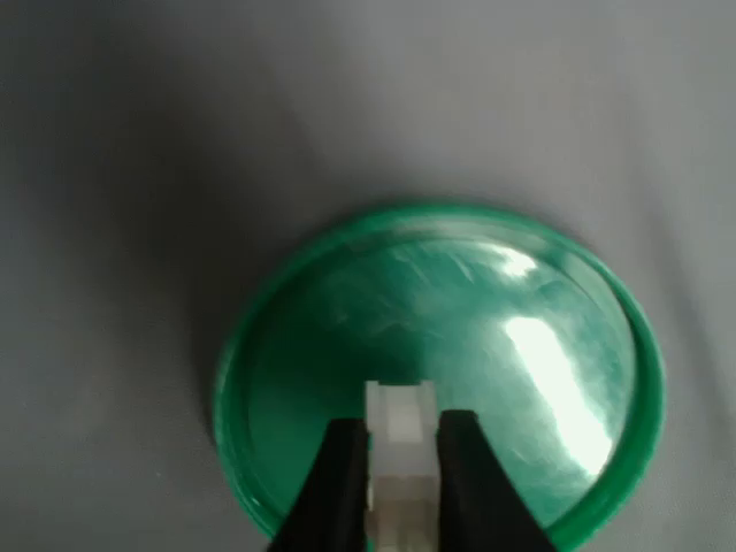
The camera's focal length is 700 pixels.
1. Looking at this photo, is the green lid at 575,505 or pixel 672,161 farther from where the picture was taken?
the green lid at 575,505
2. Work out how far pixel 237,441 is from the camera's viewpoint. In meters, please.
about 0.14 m
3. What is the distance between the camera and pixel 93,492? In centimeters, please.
about 16 cm
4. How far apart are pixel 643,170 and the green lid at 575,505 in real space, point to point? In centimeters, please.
about 7 cm
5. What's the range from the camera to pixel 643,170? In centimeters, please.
about 13 cm
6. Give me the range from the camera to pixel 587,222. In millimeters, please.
about 132 mm
